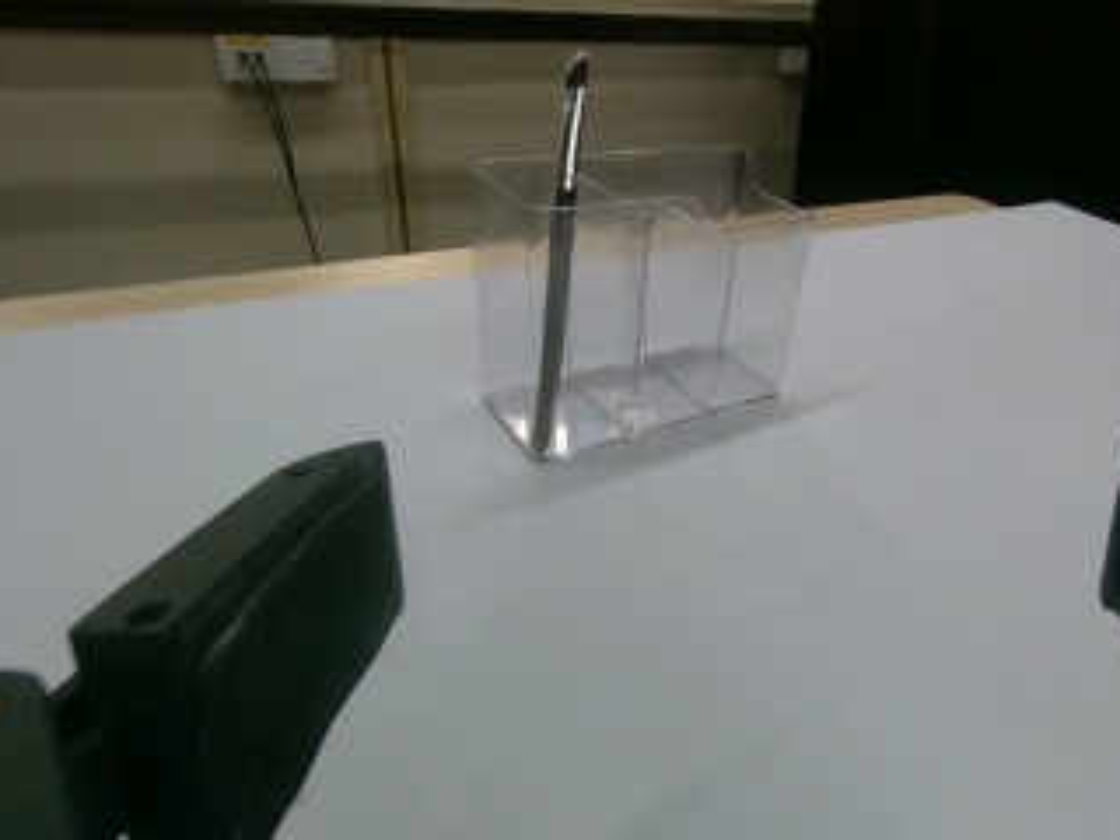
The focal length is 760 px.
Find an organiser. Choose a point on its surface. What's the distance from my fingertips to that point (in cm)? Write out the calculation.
Where the fingertips would meet: at (745, 463), depth ≈ 11.2 cm
Organiser: at (687, 250), depth ≈ 28.0 cm
Ahead = object depth - fingertip depth = 28.0 - 11.2 = 16.8 cm
Right of the fingertips ≈ -0.5 cm
Down from the fingertips ≈ -6.9 cm
Straight-line distance = √(ahead² + right² + down²) = √(16.8² + (-0.5)² + (-6.9)²) = 18.2 cm
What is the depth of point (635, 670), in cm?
21.6
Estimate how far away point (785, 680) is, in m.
0.217
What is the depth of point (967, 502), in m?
0.298
